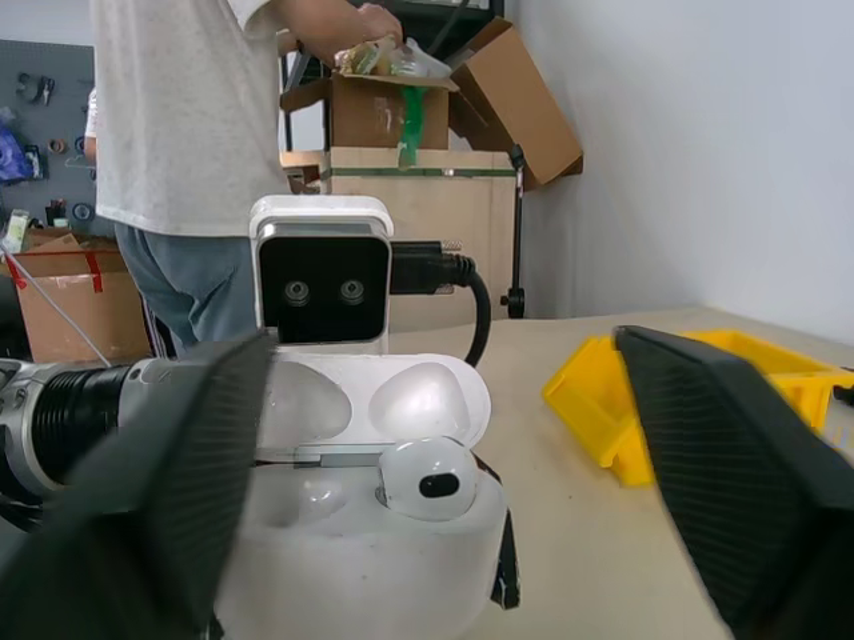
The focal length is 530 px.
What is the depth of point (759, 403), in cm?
6.8
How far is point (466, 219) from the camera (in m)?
1.071
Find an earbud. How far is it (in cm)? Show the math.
Position in the image: (429, 476)
Edge pixels: (380, 479), (477, 479)
Apparent span = 477 - 380 = 97 px
Physical span: about 2.1 cm
Depth = focal length * physical span / apparent span = 530 * 2.1 / 97 = 11.5 cm
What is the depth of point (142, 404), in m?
0.068
